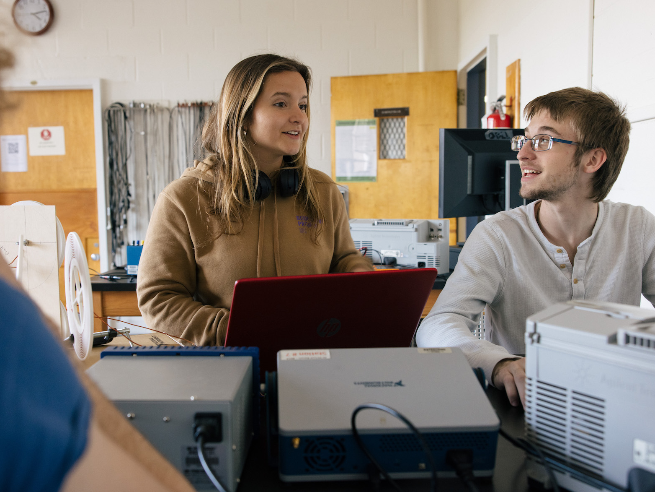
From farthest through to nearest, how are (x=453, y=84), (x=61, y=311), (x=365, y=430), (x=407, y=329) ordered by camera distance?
(x=453, y=84)
(x=61, y=311)
(x=407, y=329)
(x=365, y=430)

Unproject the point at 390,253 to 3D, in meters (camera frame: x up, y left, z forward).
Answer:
(-0.04, -0.31, 2.50)

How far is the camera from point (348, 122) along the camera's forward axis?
3966 mm

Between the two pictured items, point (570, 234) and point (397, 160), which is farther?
point (397, 160)

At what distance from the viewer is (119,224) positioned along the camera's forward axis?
4.11 metres

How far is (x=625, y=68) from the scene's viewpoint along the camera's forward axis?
5.67ft

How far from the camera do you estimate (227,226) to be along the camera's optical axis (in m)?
1.38

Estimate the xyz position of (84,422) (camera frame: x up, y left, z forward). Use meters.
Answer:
(-0.12, 0.17, 0.34)

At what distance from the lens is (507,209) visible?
1747 millimetres

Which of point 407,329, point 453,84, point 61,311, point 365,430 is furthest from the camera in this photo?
point 453,84

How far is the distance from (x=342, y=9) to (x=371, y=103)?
82 cm

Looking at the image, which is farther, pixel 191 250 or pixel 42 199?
pixel 42 199

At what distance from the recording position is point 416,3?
3.99 metres

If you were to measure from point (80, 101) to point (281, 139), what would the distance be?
3.34 m

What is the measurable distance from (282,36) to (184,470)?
394cm

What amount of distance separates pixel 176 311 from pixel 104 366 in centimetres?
51

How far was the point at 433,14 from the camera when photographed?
4.03 metres

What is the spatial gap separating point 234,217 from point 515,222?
793mm

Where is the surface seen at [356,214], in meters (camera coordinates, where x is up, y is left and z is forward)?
(0.25, -0.23, 4.08)

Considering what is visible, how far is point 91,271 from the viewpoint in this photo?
3.76 meters

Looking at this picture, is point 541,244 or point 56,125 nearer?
point 541,244

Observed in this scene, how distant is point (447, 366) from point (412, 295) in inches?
9.0

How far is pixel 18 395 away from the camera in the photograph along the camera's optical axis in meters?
0.30
